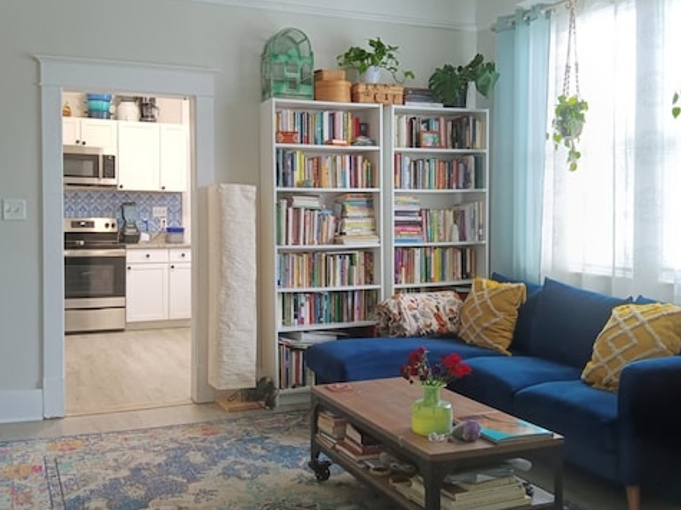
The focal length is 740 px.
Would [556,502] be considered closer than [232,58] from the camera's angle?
Yes

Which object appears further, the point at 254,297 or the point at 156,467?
the point at 254,297

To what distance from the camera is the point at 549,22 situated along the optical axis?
4762 millimetres

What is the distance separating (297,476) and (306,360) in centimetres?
118

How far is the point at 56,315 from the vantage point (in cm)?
440

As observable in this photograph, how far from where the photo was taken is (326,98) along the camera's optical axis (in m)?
4.79

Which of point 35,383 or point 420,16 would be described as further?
point 420,16

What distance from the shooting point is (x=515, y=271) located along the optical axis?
4987 mm

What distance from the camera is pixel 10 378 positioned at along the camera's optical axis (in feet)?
14.1

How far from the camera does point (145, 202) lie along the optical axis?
8089mm

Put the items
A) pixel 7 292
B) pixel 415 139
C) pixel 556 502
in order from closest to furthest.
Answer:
1. pixel 556 502
2. pixel 7 292
3. pixel 415 139

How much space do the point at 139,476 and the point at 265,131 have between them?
91.5 inches

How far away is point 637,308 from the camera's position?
3.60 meters

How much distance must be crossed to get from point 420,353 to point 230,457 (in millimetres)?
1420

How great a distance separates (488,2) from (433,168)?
4.23 ft

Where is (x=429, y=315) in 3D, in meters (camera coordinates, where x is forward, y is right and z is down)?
(4.68, 0.56, 0.38)

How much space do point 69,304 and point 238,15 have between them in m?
3.81

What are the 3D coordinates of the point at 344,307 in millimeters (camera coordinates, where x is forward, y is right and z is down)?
(4954, 27, 350)

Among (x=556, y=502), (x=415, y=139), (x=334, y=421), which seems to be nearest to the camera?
(x=556, y=502)

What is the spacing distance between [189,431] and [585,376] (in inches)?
83.5

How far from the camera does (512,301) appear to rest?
4488 mm

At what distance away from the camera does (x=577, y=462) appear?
3.20m

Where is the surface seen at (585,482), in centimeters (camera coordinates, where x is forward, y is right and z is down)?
(348, 113, 104)
